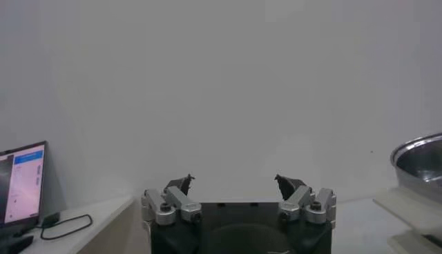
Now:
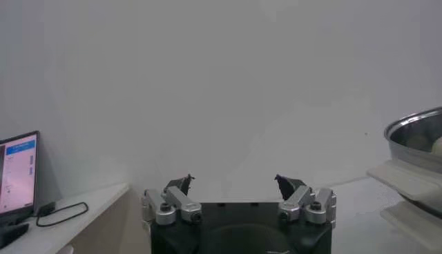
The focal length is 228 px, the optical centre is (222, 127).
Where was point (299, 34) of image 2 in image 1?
[305, 53]
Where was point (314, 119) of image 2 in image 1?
[319, 137]
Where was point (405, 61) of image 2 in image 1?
[411, 82]
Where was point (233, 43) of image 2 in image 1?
[240, 61]
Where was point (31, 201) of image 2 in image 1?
[36, 212]
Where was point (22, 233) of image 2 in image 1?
[26, 246]
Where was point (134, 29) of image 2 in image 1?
[143, 45]
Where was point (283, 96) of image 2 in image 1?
[288, 114]
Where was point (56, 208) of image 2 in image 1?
[61, 220]
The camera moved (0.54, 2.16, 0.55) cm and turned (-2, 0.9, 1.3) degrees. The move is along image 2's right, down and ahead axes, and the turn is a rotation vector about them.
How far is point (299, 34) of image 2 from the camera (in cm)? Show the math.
In image 1: (305, 53)
Lens distortion: small
Without the rotation = (305, 53) rotated by (2, -0.9, -1.3) degrees = (300, 43)
Parallax in y = 43 - 34 = 9 px, too small to triangulate
Depth by eye ~ 59.7 cm
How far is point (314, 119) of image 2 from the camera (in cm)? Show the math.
In image 1: (319, 137)
Lens distortion: small
Without the rotation = (319, 137) rotated by (2, -0.9, -1.3) degrees = (315, 127)
Parallax in y = 127 - 119 = 8 px, too small to triangulate
Depth by eye ~ 63.5 cm
